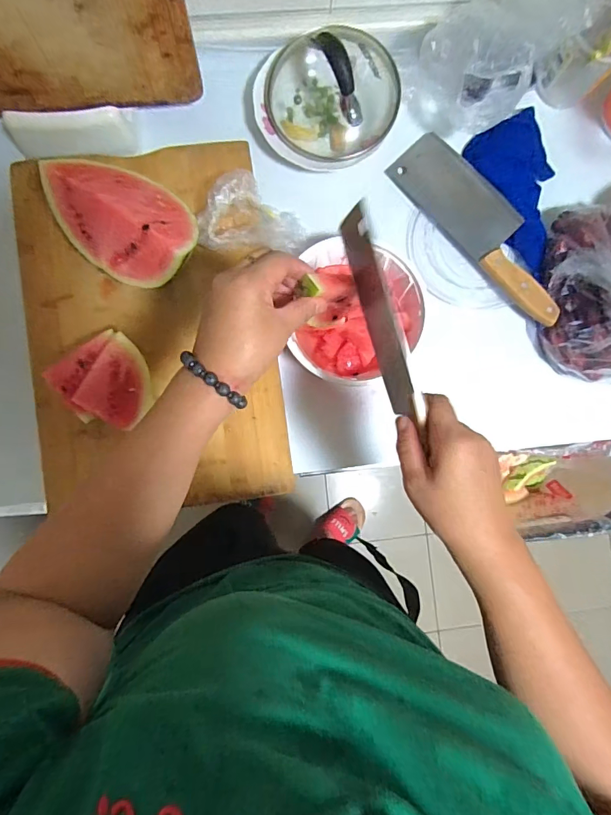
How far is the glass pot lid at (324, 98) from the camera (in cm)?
51.3
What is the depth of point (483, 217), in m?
0.531
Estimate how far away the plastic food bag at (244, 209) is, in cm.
51.5
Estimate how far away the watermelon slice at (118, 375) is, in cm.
49.5
